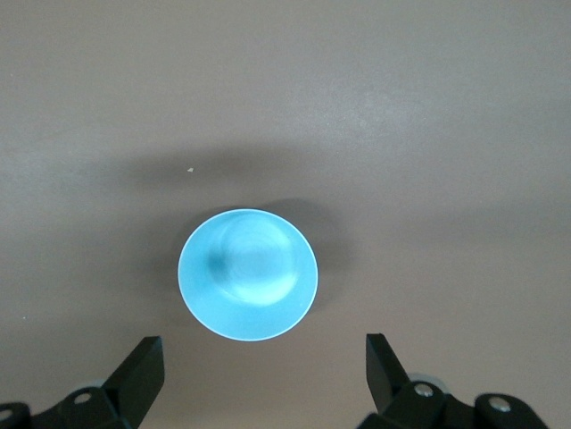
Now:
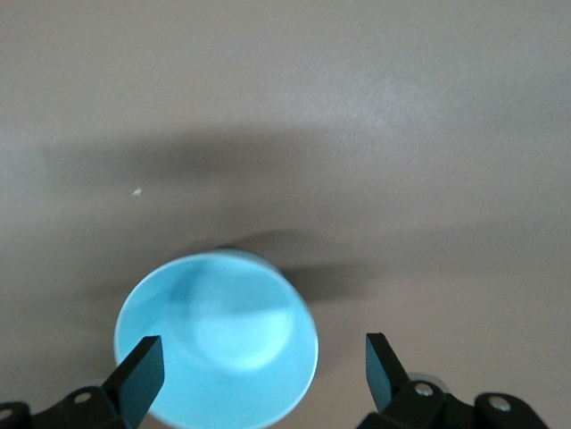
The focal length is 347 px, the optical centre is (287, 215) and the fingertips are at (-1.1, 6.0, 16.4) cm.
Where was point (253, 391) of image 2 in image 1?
[269, 316]
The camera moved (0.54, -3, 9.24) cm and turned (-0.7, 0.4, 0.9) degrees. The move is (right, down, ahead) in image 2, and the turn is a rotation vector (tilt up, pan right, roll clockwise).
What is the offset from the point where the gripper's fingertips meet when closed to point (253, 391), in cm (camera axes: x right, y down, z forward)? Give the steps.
Same point in image 1: (269, 316)
Lens distortion: small
Corrected for the turn = (269, 316) rotated by (0.7, -0.4, -0.9) degrees = (268, 312)
Shift in y = 312 − 391 = -79 px
Pixels from centre = 312 − 215 = 97 px
Depth = (focal length × move down − pixels from centre × move ahead) ÷ shift = (347 × (-3) − 97 × 9.24) ÷ (-79) = (-1041 − 896.28) ÷ (-79) = -1937.28 ÷ (-79) = 24.5 cm
Right of the camera = (x − centre x) × depth ÷ focal length = (253 − 287) × 24.5 ÷ 347 = -2.4 cm
Down from the camera = (y − centre y) × depth ÷ focal length = (391 − 215) × 24.5 ÷ 347 = 12.4 cm
Offset = (right, down, depth) − fingertips = (-2.4, 12.4, 24.5) − (-1.1, 6.0, 16.4) = (-1.3, 6.4, 8.1) cm
Would the fingertips close on that exact spot? no
